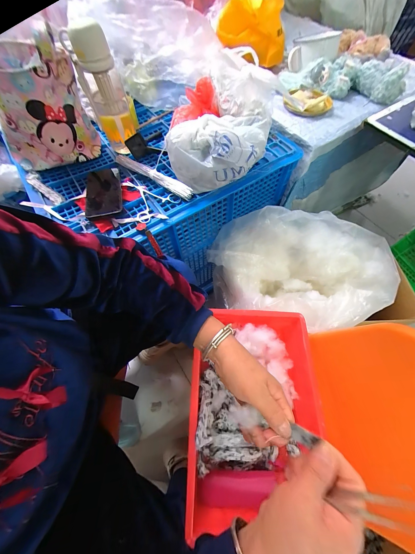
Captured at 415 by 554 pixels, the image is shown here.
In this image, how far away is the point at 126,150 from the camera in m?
0.588

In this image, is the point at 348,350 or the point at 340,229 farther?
the point at 340,229

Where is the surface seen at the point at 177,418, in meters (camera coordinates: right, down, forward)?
(-0.105, 0.495, 0.725)

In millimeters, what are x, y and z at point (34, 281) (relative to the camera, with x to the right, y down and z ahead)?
(-188, 5, 225)

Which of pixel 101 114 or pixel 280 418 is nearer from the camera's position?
pixel 280 418

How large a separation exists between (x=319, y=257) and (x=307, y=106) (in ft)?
1.432

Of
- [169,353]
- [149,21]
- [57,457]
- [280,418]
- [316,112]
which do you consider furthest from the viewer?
[169,353]

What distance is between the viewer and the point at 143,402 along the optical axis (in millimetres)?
738

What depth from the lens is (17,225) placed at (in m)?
0.210

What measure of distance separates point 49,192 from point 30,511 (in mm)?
553

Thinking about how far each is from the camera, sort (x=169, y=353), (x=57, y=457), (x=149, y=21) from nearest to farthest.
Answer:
(x=57, y=457)
(x=149, y=21)
(x=169, y=353)

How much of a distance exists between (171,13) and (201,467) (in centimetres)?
90.6

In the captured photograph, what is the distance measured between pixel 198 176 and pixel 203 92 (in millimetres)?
253

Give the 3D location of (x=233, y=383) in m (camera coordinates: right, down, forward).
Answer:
(0.031, 0.128, 0.250)

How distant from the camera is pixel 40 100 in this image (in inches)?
16.17

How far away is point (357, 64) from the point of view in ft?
2.092

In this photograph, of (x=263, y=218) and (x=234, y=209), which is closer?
(x=263, y=218)

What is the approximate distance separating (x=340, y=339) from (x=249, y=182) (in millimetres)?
406

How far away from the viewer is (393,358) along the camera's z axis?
310 millimetres

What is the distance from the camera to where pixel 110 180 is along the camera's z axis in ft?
2.137

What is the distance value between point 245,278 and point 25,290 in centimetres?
46.3

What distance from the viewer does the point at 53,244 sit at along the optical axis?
24.1 centimetres

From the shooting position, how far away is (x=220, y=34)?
2.317ft
